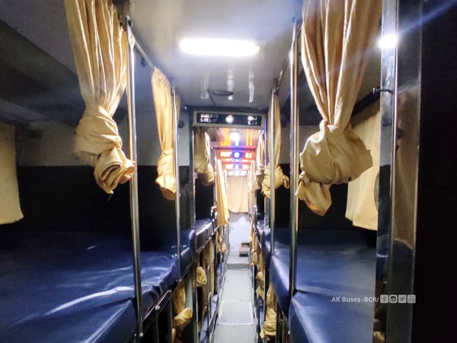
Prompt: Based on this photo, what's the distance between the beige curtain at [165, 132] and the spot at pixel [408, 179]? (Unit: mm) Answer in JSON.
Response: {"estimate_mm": 1237}

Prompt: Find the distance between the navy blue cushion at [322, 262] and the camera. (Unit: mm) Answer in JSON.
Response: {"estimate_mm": 1458}

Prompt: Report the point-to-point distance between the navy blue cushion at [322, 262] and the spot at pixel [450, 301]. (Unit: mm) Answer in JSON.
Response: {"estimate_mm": 882}

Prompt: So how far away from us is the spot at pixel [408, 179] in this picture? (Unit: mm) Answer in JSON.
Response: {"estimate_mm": 584}

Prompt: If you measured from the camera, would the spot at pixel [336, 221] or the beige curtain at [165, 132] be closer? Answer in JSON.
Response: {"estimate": "beige curtain at [165, 132]"}

